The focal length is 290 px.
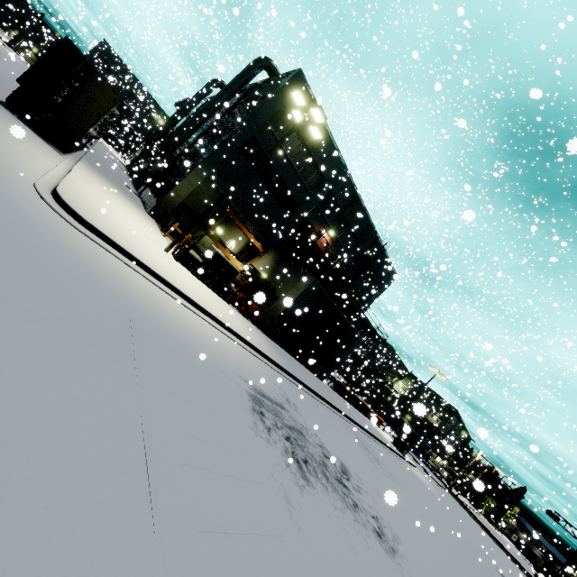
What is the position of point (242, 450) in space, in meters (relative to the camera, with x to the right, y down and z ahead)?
(-0.86, 3.07, 5.46)

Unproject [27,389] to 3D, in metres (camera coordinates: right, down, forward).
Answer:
(-2.68, 1.03, 2.97)

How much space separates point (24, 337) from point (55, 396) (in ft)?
2.98

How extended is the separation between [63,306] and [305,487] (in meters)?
5.94

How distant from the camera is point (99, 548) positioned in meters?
2.37

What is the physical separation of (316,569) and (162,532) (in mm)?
2912

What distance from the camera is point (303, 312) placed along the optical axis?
20.0 metres

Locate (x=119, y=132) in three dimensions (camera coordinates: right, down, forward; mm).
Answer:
(-40503, -37479, 69125)

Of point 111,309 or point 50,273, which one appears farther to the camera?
point 111,309

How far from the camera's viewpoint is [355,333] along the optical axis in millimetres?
24000

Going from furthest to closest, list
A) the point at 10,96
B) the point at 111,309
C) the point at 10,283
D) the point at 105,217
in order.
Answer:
the point at 10,96, the point at 105,217, the point at 111,309, the point at 10,283

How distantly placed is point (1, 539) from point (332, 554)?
5.08m

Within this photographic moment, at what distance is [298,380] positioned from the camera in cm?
1562

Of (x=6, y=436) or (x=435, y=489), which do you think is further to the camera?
(x=435, y=489)

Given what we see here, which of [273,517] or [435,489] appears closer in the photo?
[273,517]

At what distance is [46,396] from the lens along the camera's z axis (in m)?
3.07

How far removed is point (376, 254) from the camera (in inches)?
1298

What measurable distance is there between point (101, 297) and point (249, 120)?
19.0m

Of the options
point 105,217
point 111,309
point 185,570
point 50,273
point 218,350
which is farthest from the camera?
point 105,217

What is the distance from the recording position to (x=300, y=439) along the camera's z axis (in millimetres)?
8695

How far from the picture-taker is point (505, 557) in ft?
115

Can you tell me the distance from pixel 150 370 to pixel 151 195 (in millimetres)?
22047

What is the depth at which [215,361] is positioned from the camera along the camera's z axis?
8141 millimetres
